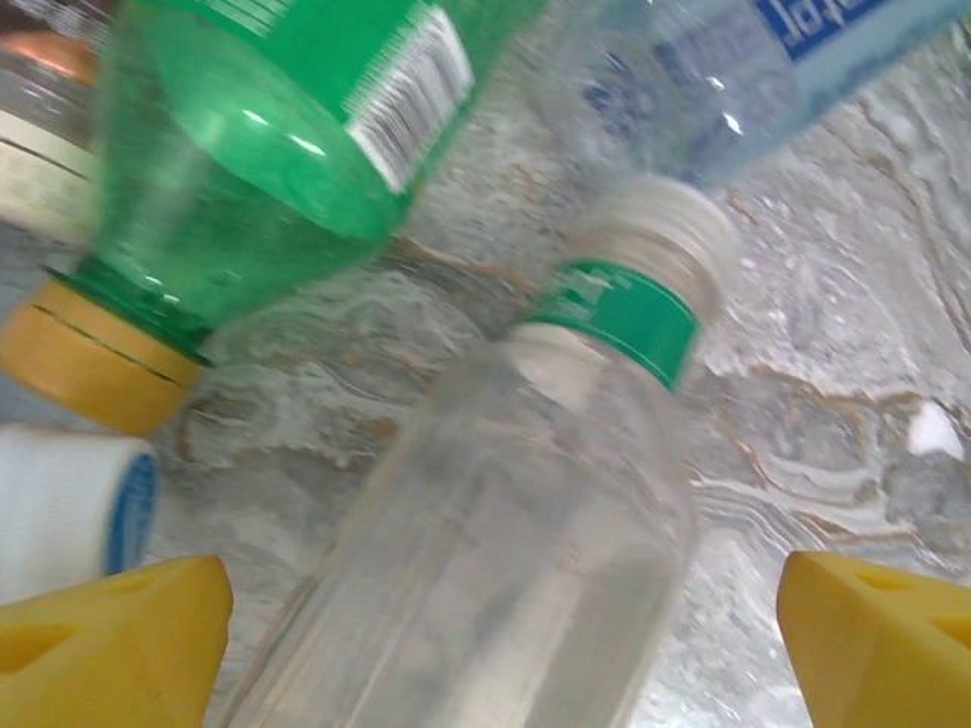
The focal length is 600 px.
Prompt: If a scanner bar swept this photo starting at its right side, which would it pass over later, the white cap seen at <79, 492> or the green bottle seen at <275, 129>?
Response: The white cap.

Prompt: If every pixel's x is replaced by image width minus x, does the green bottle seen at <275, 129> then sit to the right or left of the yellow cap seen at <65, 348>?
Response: Left.

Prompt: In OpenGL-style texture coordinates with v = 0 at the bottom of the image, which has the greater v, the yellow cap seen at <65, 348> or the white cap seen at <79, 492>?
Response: The yellow cap.

